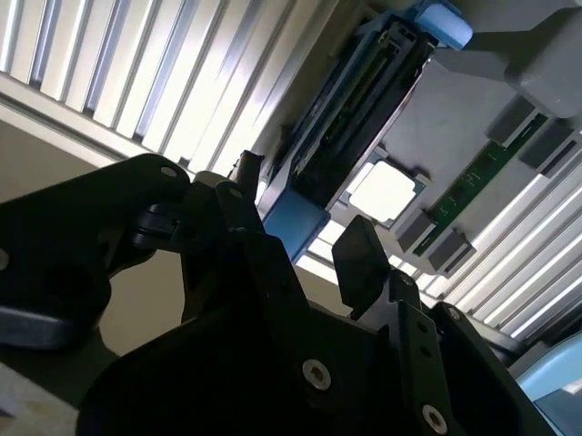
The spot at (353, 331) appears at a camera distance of 8.6cm.
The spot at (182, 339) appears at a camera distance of 6.6cm.
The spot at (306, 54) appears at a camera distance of 25.5cm.
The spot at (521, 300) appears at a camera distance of 36.0cm.
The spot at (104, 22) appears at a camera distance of 24.7cm.
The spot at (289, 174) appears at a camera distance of 14.3cm.
